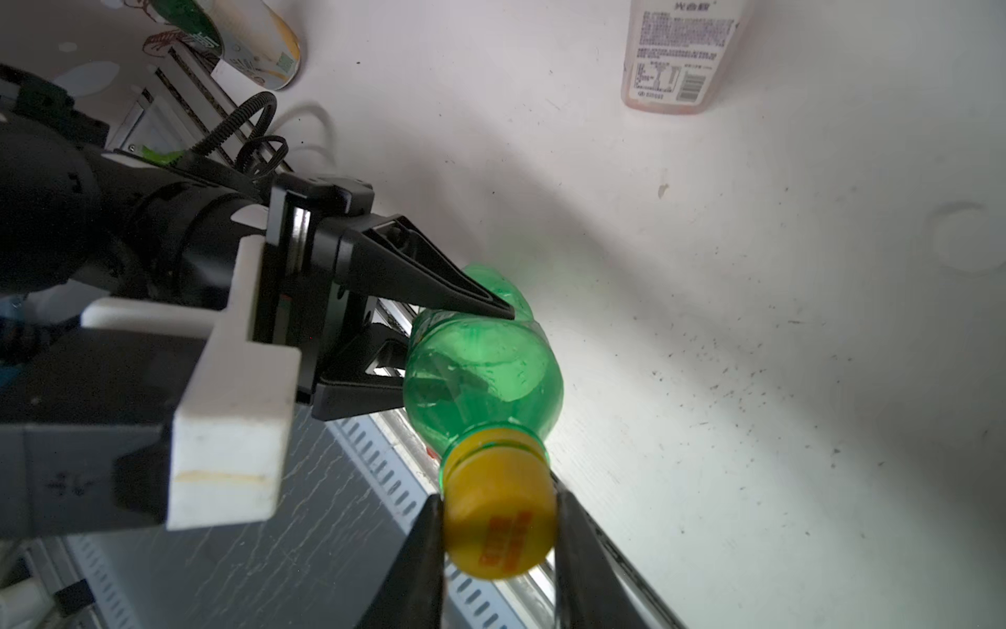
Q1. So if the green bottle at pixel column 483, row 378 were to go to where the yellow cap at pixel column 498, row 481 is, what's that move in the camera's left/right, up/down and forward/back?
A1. Right 0.5 centimetres, down 1.6 centimetres and back 3.7 centimetres.

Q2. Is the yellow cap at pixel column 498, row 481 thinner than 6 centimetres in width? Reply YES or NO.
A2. YES.

